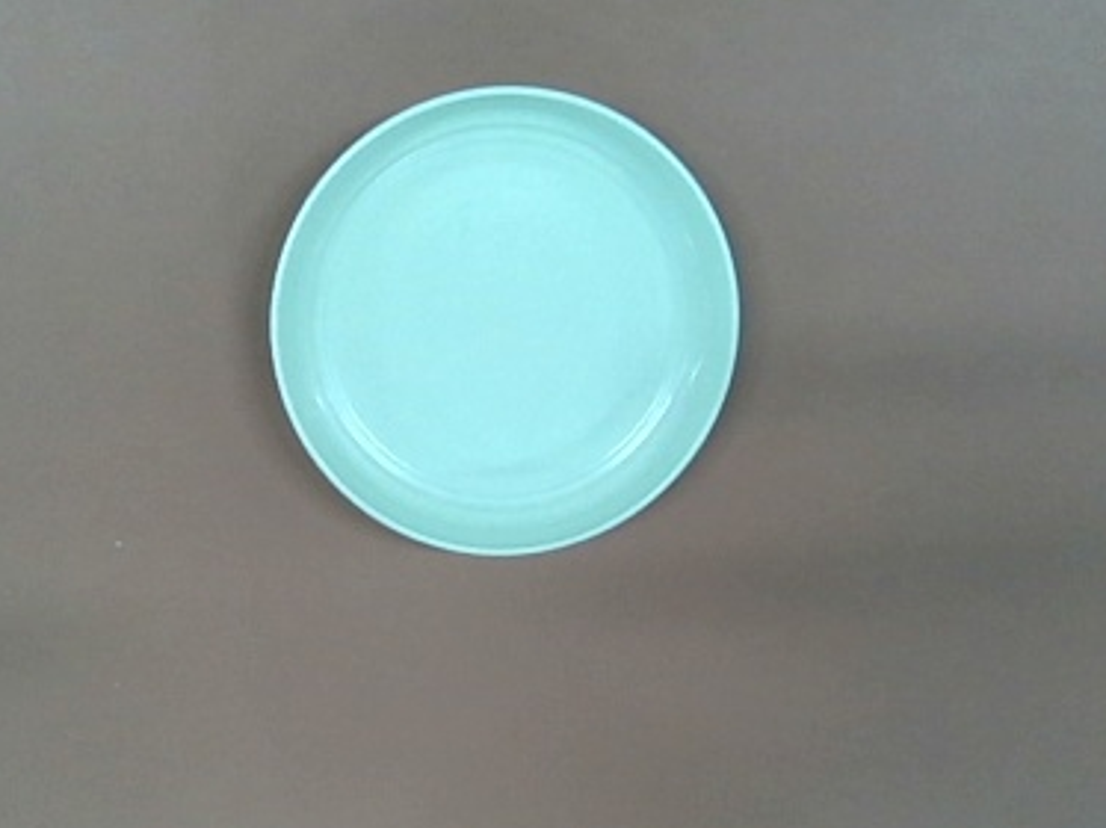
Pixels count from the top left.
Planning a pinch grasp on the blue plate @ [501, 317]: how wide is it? About 19.8 cm
